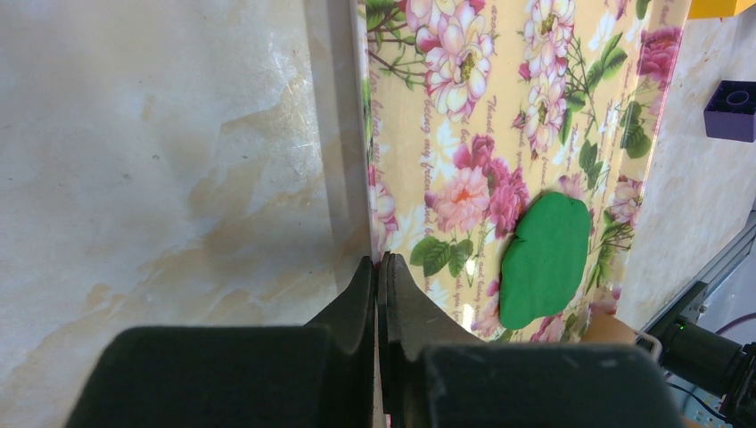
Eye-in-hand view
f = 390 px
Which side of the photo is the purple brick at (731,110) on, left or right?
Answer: right
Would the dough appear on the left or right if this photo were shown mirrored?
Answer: left
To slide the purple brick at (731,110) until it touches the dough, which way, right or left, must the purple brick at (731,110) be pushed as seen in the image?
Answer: left
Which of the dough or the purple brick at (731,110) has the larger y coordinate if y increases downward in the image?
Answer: the dough
